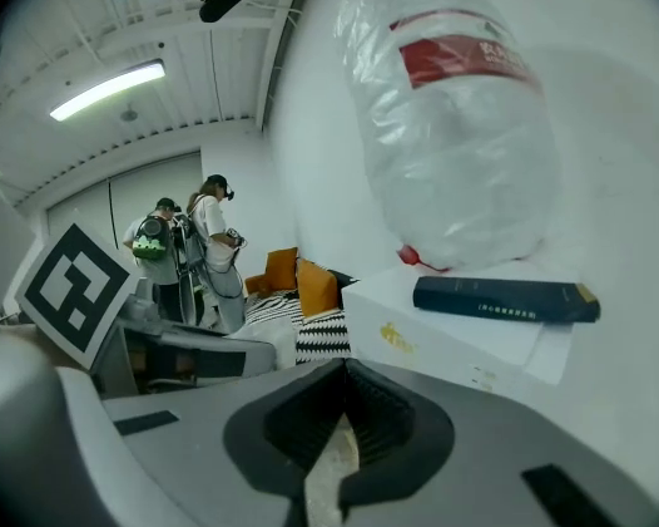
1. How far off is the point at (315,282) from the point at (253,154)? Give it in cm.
255.8 centimetres
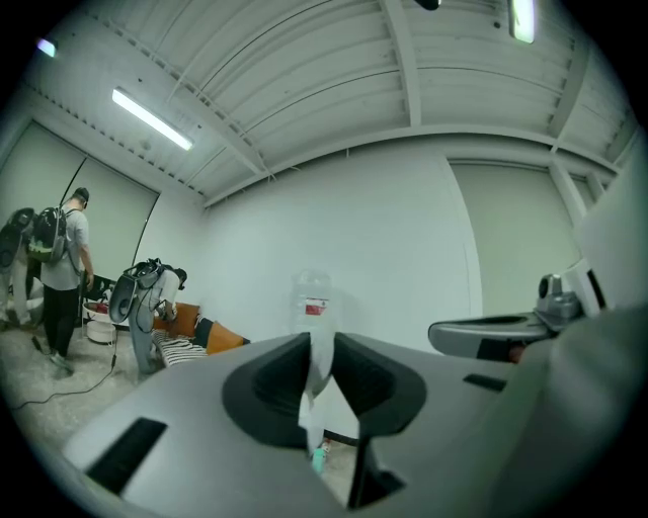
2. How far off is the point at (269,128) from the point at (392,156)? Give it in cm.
139.0 centimetres
